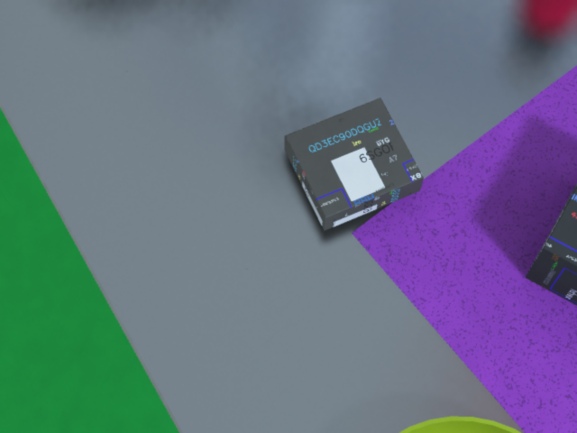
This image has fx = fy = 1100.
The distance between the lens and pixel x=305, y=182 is 33.3 inches.
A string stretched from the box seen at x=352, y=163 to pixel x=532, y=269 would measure 6.1 inches.
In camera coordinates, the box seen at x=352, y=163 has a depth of 33.1 inches.
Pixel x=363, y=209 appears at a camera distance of 33.2 inches.
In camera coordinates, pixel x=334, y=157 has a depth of 33.2 inches.
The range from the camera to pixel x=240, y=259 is 33.1 inches.
